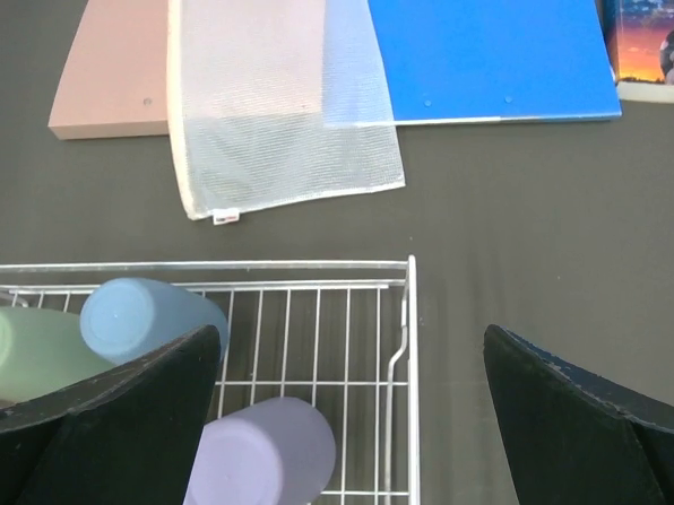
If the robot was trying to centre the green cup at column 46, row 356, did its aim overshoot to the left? no
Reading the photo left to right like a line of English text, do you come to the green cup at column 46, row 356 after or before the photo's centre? before
